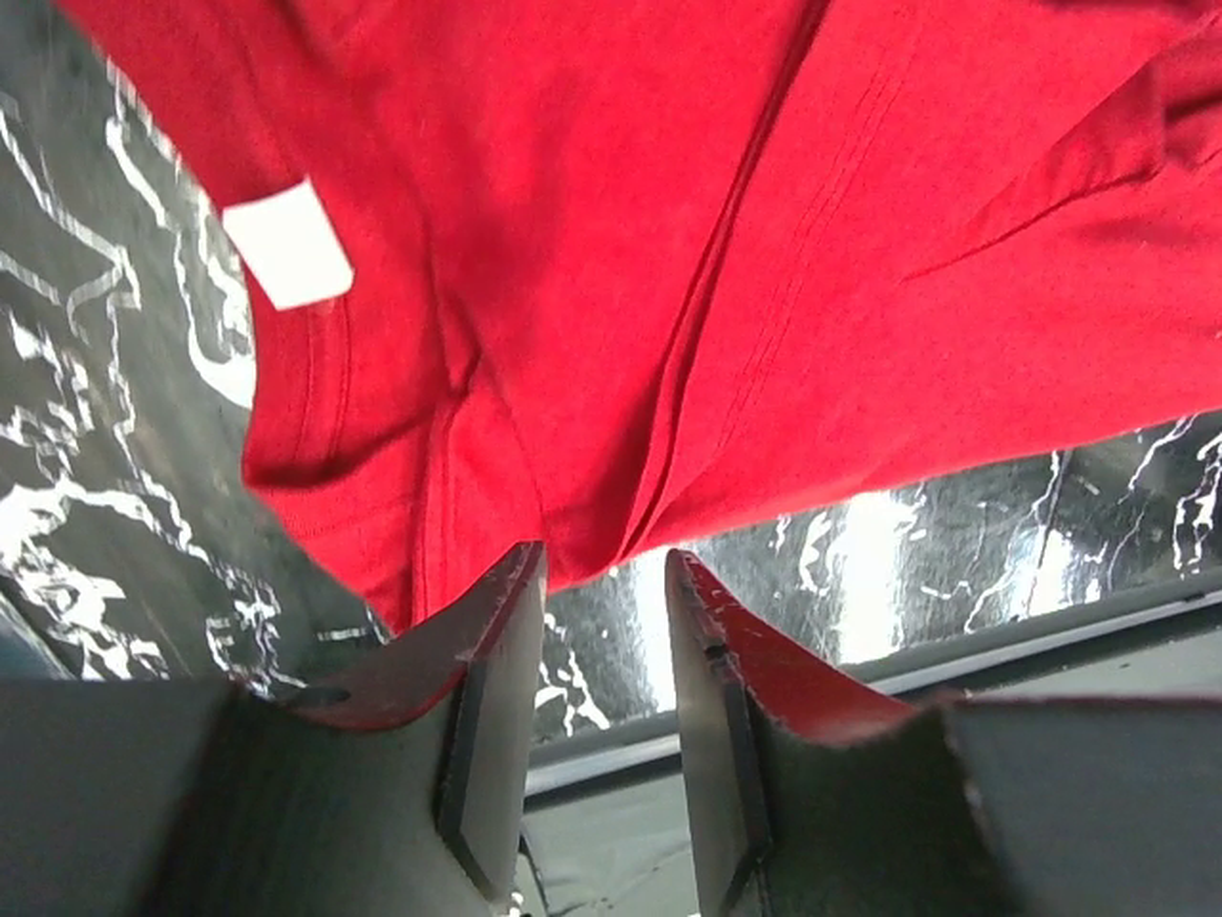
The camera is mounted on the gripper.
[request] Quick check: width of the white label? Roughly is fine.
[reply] ~2 cm
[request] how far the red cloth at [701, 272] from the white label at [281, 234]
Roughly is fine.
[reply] ~11 cm
